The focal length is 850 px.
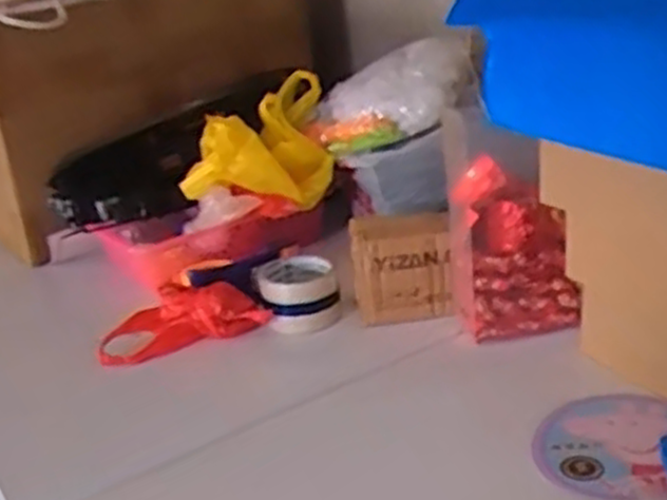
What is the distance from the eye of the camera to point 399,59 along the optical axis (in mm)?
1084

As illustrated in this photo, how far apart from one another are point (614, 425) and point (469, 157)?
0.297 m

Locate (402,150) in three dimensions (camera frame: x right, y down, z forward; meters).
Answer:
(0.090, -0.130, 1.105)

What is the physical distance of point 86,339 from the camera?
52.37 inches

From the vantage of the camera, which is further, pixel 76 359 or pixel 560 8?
pixel 76 359

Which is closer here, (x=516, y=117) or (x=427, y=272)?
(x=516, y=117)

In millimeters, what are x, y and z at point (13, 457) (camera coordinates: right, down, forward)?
(-585, 379, 1552)

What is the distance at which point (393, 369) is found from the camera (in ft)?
2.840

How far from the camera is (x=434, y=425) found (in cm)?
87.6

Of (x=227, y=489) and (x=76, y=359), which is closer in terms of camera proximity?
(x=227, y=489)

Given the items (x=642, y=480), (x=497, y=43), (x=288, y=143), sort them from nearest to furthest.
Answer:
(x=642, y=480)
(x=497, y=43)
(x=288, y=143)

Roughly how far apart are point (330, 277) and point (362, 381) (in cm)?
13.4

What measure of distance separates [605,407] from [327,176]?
0.535m

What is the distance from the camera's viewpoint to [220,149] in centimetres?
108.2

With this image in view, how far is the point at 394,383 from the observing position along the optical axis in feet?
2.857

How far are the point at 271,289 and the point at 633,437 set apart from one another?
420mm

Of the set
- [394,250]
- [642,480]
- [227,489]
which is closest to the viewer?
[642,480]

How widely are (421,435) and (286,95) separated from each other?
515 mm

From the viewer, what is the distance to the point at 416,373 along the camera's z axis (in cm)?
87.5

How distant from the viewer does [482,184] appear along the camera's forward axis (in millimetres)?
861

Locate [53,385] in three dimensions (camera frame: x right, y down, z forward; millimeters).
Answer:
(-472, 229, 1433)

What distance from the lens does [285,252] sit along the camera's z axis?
1033 mm

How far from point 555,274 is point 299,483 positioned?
33.7 cm
